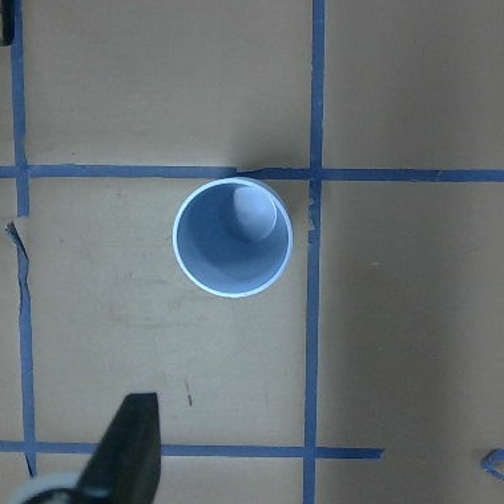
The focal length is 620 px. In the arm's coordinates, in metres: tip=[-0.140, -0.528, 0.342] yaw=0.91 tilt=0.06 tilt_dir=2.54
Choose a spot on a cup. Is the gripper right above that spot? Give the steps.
Cup: at (233, 237)
Where the gripper would land: (315, 233)
Gap right in the image: about -0.067 m
Gap up in the image: about -0.002 m
Image right, in the arm's axes = (cos(yaw), sin(yaw)) = (cos(0.91), sin(0.91)) = (0.614, 0.790)
Image up, in the arm's axes = (-sin(yaw), cos(yaw)) = (-0.790, 0.614)
Move = gap right * image right + gap up * image up = -0.067 * (0.614, 0.790) + (-0.002) * (-0.790, 0.614) = (-0.040, -0.054) m
Target = tip + move = (-0.140, -0.528) + (-0.040, -0.054) = (-0.180, -0.582) m
Length of the move = sqrt((-0.040)^2 + (-0.054)^2) = 0.067 m
Lined up (within 0.02 m)? 0.067 >= 0.02, so no
